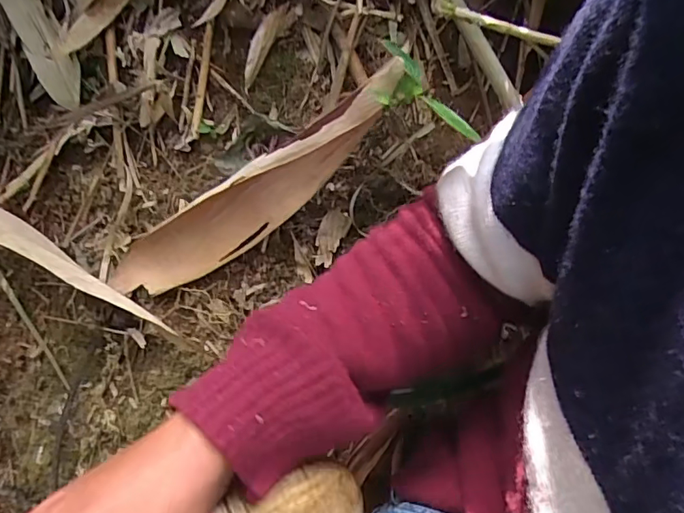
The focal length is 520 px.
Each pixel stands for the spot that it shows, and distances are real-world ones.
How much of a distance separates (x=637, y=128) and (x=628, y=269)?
4.6cm

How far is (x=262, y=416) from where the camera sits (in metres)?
0.259

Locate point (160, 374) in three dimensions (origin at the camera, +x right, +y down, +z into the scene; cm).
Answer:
(-14.4, 9.4, 41.5)

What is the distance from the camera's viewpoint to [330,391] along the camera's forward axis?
274 millimetres

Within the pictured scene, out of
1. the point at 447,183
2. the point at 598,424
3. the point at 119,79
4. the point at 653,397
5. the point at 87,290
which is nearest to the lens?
the point at 653,397

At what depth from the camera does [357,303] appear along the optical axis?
0.297 m

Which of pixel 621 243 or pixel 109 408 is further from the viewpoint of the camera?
pixel 109 408

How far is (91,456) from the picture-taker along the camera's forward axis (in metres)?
0.422

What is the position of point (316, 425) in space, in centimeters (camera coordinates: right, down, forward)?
(-1.3, 8.9, 27.6)

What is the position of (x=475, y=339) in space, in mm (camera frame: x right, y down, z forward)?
(81, 50, 315)

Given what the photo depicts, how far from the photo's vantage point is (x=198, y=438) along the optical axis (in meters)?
0.245

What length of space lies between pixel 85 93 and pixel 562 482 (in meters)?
0.429

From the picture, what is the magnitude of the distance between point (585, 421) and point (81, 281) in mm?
332

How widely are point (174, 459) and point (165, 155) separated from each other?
0.257m

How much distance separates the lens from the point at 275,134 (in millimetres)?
403

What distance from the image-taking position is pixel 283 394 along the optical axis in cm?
26.4

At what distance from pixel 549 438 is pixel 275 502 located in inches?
5.92

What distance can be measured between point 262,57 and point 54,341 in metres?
0.281

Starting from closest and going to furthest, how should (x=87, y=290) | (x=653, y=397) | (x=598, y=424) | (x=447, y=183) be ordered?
(x=653, y=397) < (x=598, y=424) < (x=447, y=183) < (x=87, y=290)

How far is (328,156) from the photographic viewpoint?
0.383 m

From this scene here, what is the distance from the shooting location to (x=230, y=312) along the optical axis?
40.4cm

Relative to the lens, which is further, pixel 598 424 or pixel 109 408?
pixel 109 408

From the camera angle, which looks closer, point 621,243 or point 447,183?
point 621,243
